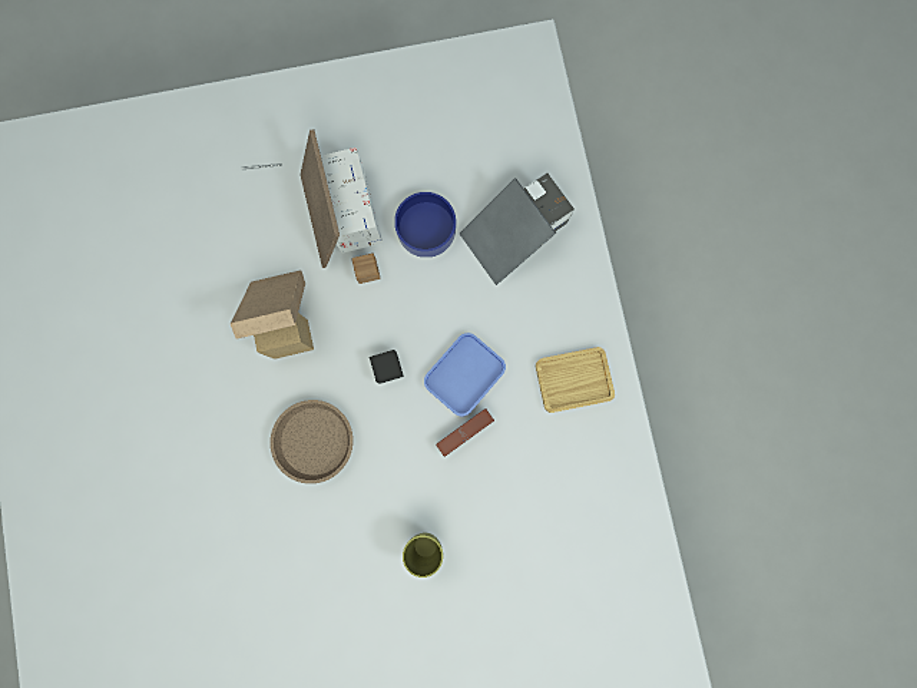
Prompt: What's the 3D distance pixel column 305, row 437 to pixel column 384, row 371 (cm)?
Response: 15.0cm

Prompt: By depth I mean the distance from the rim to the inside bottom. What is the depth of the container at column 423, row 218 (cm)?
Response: 3.4cm

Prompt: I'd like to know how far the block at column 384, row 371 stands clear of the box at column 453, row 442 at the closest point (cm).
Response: 10.6cm

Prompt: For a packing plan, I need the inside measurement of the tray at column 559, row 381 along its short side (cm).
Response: 6.7cm

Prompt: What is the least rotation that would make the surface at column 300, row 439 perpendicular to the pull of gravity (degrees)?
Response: 0 deg

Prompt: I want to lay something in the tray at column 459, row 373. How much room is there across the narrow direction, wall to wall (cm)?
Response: 7.6cm

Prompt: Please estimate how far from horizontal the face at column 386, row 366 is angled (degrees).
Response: 0 deg

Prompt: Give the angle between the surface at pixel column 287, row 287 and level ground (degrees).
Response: 57 deg

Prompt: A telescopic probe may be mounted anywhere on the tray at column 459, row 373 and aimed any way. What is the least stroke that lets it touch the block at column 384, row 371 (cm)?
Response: 3.1cm

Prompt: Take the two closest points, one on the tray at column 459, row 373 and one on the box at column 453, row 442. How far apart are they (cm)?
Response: 0.7cm

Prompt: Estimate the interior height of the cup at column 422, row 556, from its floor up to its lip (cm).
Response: 7.9cm

